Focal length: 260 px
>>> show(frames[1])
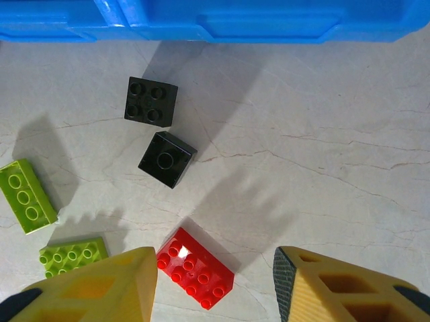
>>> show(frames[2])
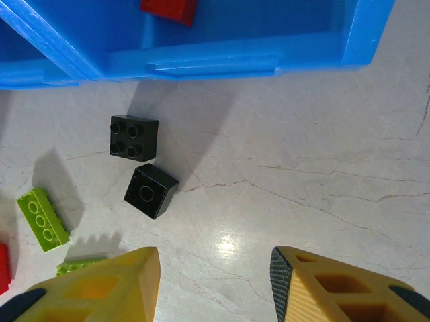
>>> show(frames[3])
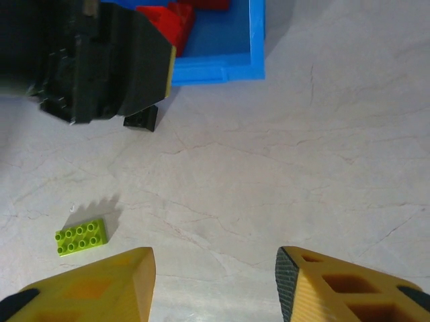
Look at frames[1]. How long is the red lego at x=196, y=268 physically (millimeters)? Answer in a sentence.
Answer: The true length of the red lego at x=196, y=268, not its pixel size, is 63 millimetres.
